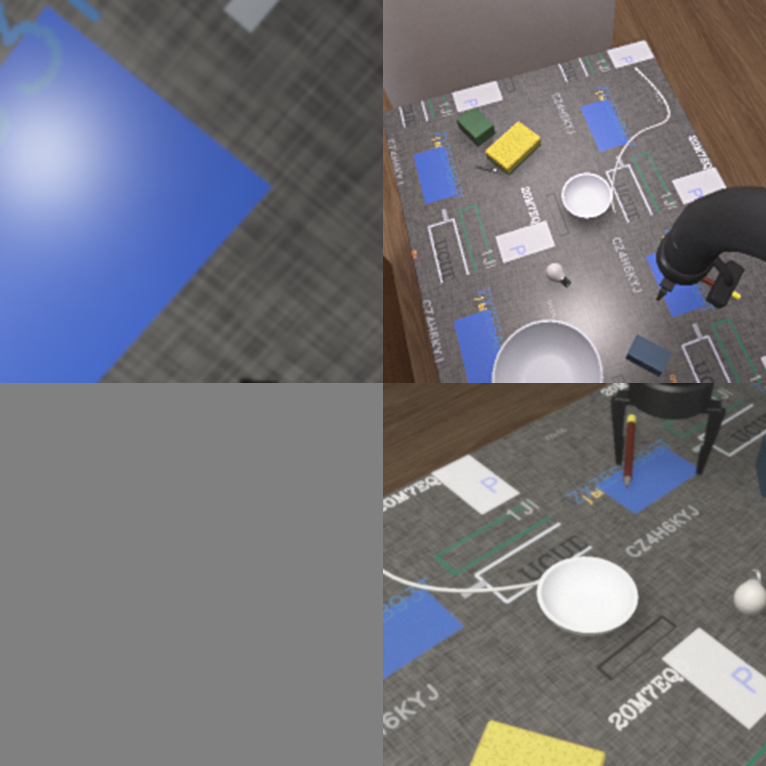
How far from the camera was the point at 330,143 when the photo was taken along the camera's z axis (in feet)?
0.402

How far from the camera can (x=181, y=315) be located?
5.06 inches

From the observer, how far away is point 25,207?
11.4cm

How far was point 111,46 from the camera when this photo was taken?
0.107m

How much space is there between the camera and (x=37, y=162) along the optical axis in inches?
4.40

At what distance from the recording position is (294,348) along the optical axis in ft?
0.446
